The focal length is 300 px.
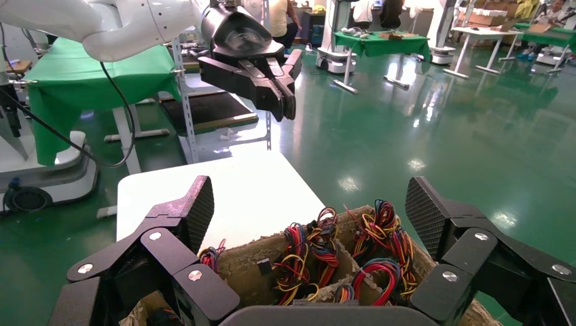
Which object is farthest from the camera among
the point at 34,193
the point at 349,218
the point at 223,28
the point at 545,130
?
the point at 545,130

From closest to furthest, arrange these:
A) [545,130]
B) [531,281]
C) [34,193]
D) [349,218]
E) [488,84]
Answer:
[531,281], [349,218], [34,193], [545,130], [488,84]

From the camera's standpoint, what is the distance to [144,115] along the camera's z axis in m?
2.721

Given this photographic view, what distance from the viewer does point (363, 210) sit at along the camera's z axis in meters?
0.470

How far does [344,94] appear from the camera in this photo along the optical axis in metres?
3.267

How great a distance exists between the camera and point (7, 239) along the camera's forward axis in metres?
1.546

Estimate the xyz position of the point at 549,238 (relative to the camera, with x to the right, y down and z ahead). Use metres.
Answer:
(1.404, 0.388, 1.585)

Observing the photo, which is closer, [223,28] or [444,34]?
[223,28]

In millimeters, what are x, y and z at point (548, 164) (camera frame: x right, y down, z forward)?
(1927, -17, 2186)

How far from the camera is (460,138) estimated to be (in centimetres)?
246.4

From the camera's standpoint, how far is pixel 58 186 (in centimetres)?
170.7

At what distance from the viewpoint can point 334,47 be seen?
362.2cm

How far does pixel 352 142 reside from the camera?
2387 mm

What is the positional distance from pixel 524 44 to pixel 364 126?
3.944m

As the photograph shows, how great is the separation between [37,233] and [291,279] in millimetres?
1809

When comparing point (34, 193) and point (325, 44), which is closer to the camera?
point (34, 193)

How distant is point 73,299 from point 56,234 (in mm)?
1939

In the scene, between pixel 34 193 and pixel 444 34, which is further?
pixel 444 34

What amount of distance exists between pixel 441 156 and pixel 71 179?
250.3 cm

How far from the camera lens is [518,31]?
13.496 ft

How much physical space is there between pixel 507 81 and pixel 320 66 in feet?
7.741

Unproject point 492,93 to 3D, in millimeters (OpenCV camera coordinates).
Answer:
(2318, -838, 3367)

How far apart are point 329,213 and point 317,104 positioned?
2648mm
